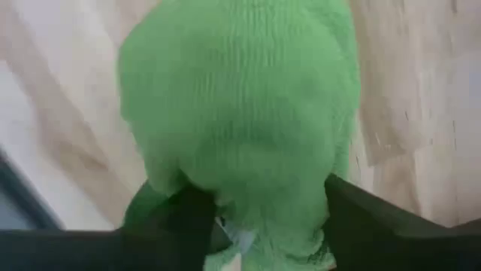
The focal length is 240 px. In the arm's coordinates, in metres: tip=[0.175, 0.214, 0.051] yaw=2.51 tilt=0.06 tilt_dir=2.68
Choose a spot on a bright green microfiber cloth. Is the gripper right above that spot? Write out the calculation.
Bright green microfiber cloth: at (240, 113)
Where the gripper would land: (265, 178)
Gap right in the image ~ -0.012 m
Gap up in the image ~ 0.035 m
Image right, in the arm's axes = (cos(yaw), sin(yaw)) = (cos(2.51), sin(2.51)) = (-0.807, 0.590)
Image up, in the arm's axes = (-sin(yaw), cos(yaw)) = (-0.590, -0.807)
Move = gap right * image right + gap up * image up = -0.012 * (-0.807, 0.590) + 0.035 * (-0.590, -0.807) = (-0.011, -0.035) m
Goal = tip + move = (0.175, 0.214) + (-0.011, -0.035) = (0.164, 0.179) m
Length of the move = sqrt((-0.011)**2 + (-0.035)**2) = 0.037 m
Lined up (within 0.02 m)? 0.037 >= 0.02, so no
